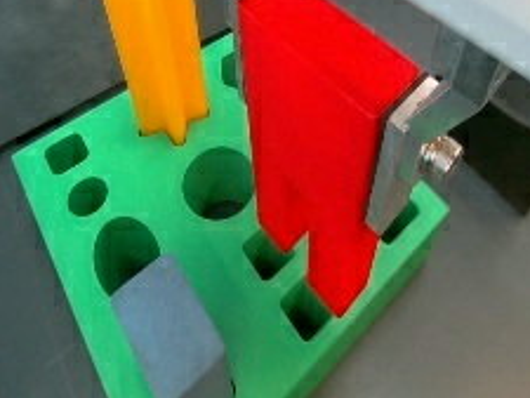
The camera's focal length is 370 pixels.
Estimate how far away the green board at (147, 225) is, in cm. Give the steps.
Actual span ≈ 24.5 cm
Edge pixels: (44, 136), (323, 376)
Span in pixels = √((323 − 44)² + (376 − 136)²) = 368 px
Distance = focal length × actual span ÷ span in pixels = 370 × 24.5 ÷ 368 = 24.6 cm
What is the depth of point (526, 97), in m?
0.377
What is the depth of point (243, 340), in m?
0.214
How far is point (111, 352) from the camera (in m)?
0.207
